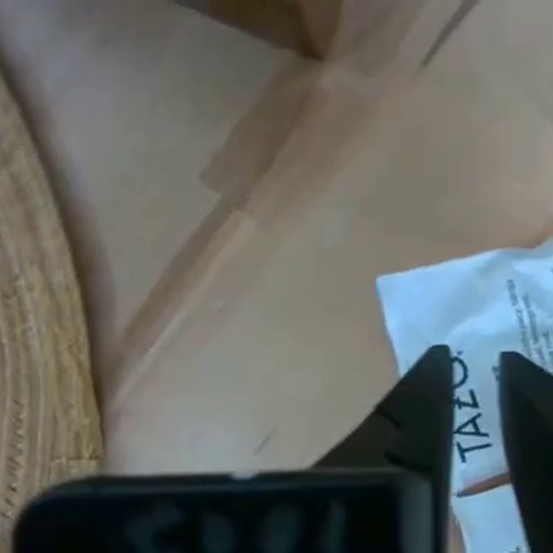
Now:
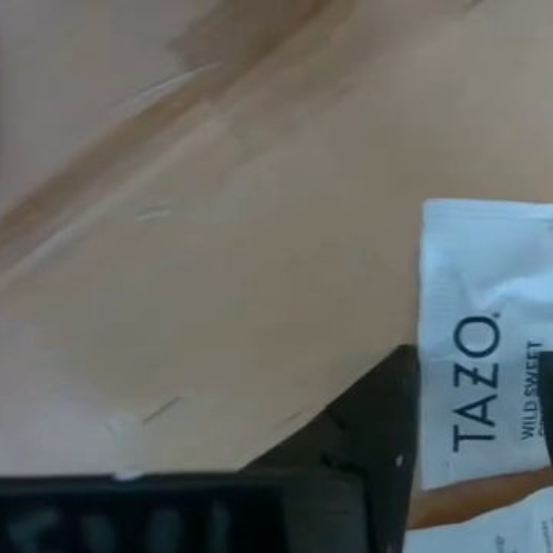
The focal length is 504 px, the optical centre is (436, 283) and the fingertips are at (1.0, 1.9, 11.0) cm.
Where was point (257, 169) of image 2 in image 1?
[284, 255]
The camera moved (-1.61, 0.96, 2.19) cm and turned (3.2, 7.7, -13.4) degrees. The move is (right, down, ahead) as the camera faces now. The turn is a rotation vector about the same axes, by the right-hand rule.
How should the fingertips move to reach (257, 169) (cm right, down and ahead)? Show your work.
Same point in image 1: (284, 255)
Lens distortion: small
Corrected for the turn = (284, 255) rotated by (-3.2, -7.7, 13.4) degrees = (216, 238)
Disparity in y = 238 - 169 = 69 px
Pixels from centre = 238 - 283 = -45 px
Depth = (focal length * move down - pixels from centre * move ahead) / disparity = (504 * 0.96 - (-45) * 2.19) / 69 = (483.84 - (-98.55)) / 69 = 582.39 / 69 = 8.4 cm
Right of the camera = (x - centre x) * depth / focal length = (257 - 436) * 8.4 / 504 = -3.0 cm
Down from the camera = (y - centre y) * depth / focal length = (169 - 283) * 8.4 / 504 = -1.9 cm
Offset = (right, down, depth) - fingertips = (-3.0, -1.9, 8.4) - (1.0, 1.9, 11.0) = (-4.0, -3.8, -2.6) cm
Between the fingers? no
